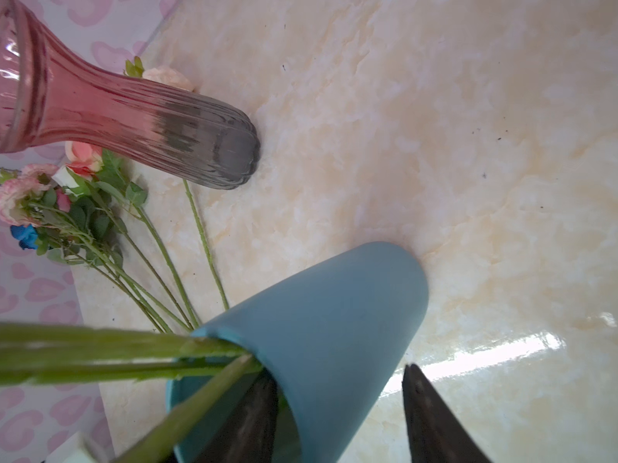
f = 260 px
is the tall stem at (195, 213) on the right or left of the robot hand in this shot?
Left.

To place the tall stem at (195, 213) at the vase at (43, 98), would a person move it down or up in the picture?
Up.

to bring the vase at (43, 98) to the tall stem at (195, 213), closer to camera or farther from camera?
Farther.

